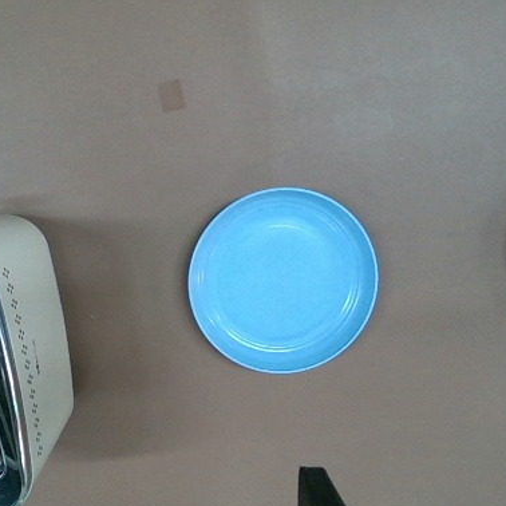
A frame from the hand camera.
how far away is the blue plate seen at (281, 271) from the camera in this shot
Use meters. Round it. 0.56 meters
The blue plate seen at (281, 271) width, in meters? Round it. 0.20 meters
